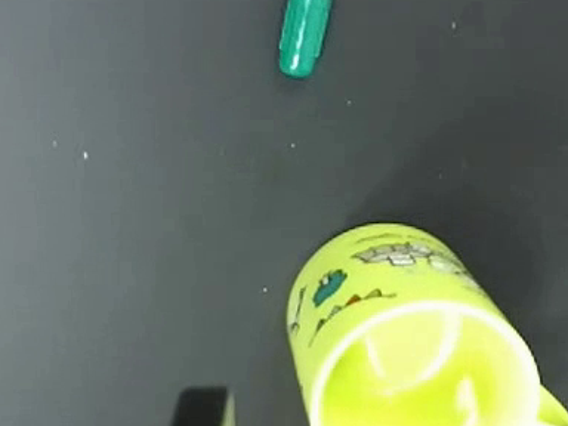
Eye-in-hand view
[INFO] measured distance the spot at pixel [558, 18] to the spot at pixel [244, 232] (inches): 6
[INFO] the spot at pixel [283, 321] depth value (inches): 19
[INFO] spatial distance the spot at pixel [90, 221] to the spot at pixel [283, 321] (inches): 4
